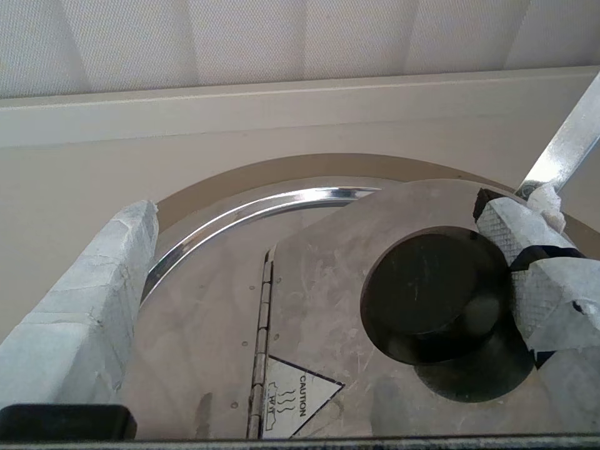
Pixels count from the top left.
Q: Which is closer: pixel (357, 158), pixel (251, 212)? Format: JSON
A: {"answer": "pixel (251, 212)"}
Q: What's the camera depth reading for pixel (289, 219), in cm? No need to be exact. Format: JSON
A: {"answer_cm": 21}
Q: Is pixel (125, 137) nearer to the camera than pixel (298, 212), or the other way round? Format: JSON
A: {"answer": "pixel (298, 212)"}
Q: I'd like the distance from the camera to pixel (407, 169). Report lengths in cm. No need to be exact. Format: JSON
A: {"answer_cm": 24}
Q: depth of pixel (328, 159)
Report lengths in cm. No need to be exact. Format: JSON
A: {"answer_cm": 24}
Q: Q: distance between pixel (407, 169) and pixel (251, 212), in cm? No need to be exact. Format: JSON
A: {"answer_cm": 10}
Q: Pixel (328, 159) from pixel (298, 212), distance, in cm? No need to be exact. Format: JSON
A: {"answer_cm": 4}
